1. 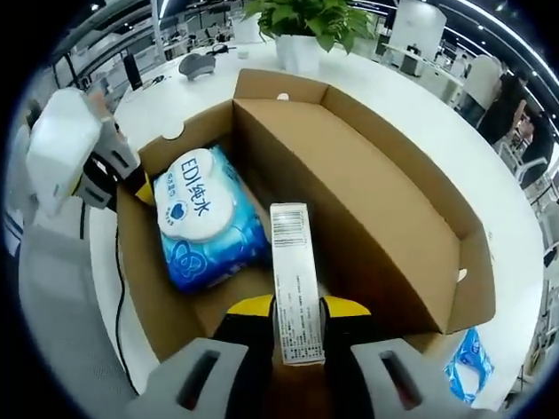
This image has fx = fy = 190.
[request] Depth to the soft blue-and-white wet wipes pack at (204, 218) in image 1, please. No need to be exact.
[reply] About 14 cm.
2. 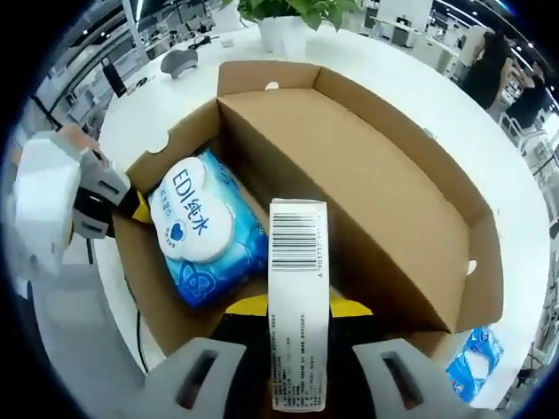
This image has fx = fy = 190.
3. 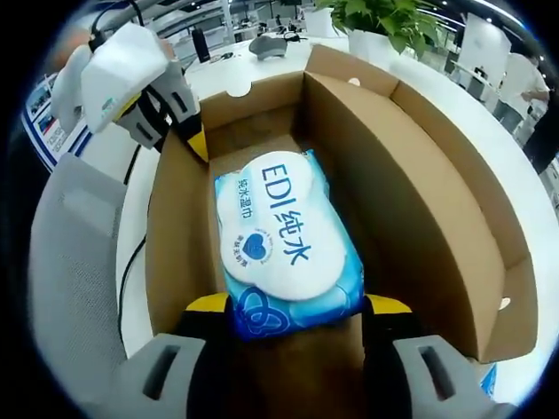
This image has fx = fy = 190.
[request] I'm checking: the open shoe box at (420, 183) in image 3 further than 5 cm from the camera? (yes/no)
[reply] Yes.
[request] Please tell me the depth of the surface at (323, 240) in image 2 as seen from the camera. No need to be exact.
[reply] About 8 cm.
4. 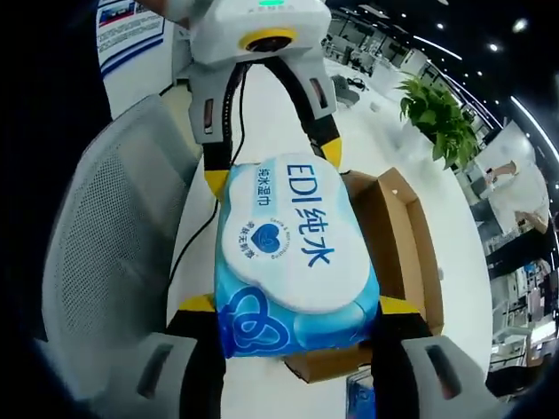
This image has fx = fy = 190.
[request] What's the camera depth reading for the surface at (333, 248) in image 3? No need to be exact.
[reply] About 10 cm.
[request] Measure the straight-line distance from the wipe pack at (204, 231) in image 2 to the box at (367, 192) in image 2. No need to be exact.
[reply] About 12 cm.
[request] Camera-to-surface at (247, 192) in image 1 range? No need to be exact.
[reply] About 22 cm.
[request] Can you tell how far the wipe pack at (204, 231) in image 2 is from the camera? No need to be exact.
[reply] About 14 cm.
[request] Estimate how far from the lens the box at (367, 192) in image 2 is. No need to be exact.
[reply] About 12 cm.
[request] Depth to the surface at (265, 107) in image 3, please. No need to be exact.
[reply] About 19 cm.
